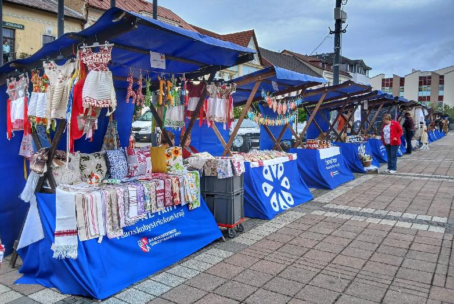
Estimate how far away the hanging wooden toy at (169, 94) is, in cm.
539.1
